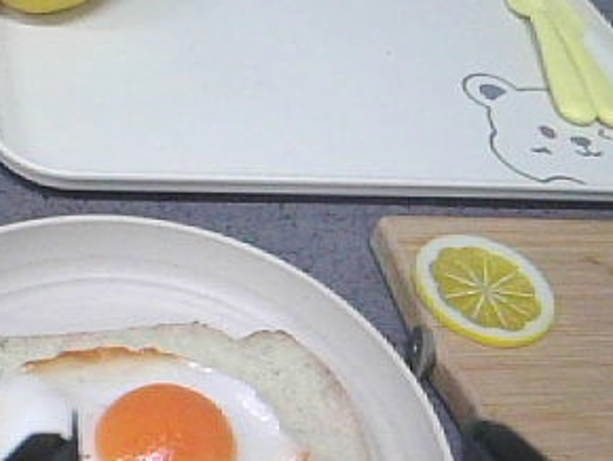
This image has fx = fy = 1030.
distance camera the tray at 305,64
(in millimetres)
Roughly 534 millimetres.
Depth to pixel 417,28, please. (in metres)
Roughly 0.596 metres.
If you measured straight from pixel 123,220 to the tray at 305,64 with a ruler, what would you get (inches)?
Roughly 7.5 inches.
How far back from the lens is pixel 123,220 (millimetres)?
Roughly 374 millimetres.
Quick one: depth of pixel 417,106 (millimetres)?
Roughly 533 millimetres.
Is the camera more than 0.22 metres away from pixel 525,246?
Yes.
